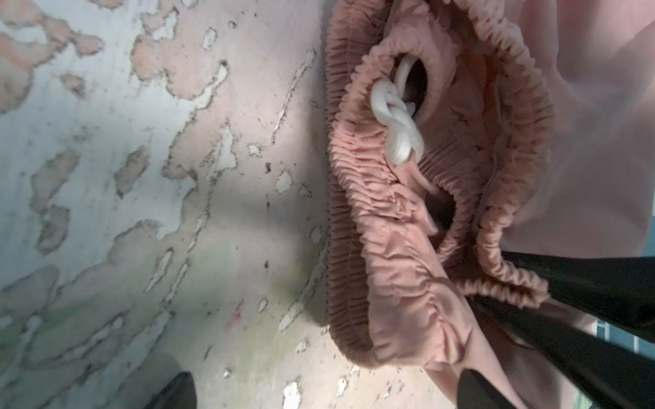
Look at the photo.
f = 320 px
Looking through the camera, the spot at pixel (395, 291) is about 0.105 m away.
The depth of the spot at pixel (227, 364) is 0.107 m.
The spot at pixel (282, 325) sits 0.122 m from the camera.
The distance separating the spot at pixel (400, 309) and the spot at pixel (227, 364) is roughly 0.059 m.
A string stretched from the spot at pixel (349, 152) to the spot at pixel (395, 291) would measure 0.047 m.
